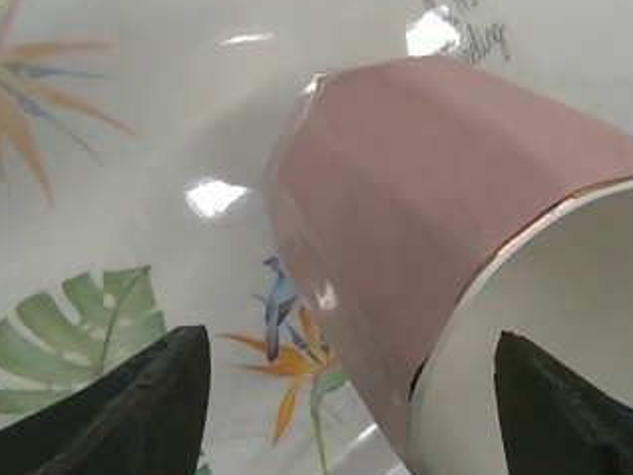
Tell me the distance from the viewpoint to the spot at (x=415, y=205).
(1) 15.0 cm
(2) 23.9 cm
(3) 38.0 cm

(1)

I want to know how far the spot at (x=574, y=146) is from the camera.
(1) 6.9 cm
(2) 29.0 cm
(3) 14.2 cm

(3)

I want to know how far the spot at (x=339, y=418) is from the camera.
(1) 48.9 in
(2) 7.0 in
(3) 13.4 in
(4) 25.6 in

(3)

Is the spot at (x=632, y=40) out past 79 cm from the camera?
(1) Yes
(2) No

(2)

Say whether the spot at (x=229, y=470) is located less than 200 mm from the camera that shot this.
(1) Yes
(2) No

(2)

